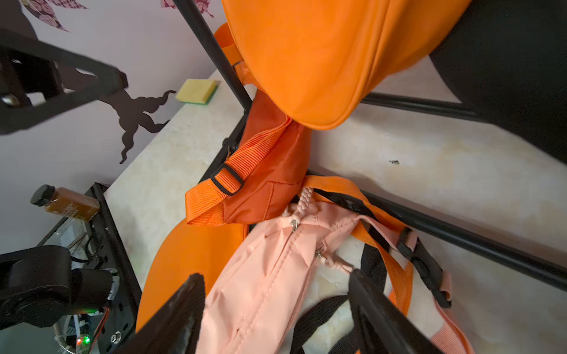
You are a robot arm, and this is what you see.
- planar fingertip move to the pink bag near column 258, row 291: Left by 2.0 cm, down by 11.5 cm
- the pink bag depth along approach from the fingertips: 7.3 cm
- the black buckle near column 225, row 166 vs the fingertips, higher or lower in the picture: Higher
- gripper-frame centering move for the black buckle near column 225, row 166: Left by 7.3 cm, down by 3.1 cm
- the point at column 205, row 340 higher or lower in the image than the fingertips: Lower
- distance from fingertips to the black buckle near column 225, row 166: 20.2 cm
